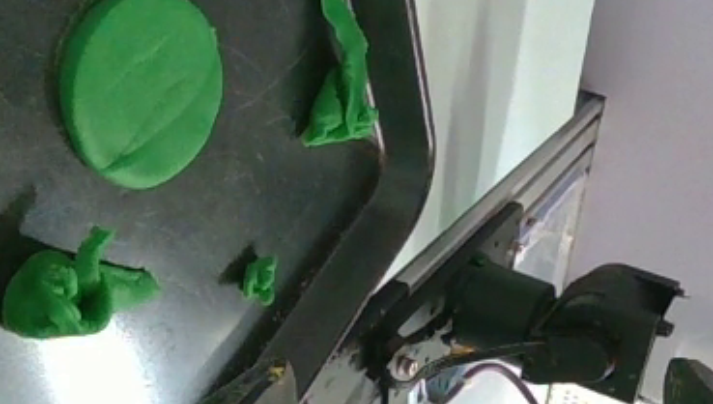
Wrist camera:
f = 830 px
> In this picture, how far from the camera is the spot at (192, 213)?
Approx. 32.0 cm.
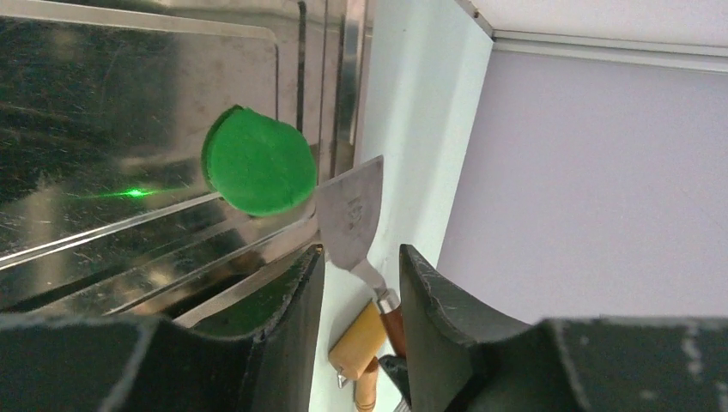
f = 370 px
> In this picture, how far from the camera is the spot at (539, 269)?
Approx. 66.0 cm.
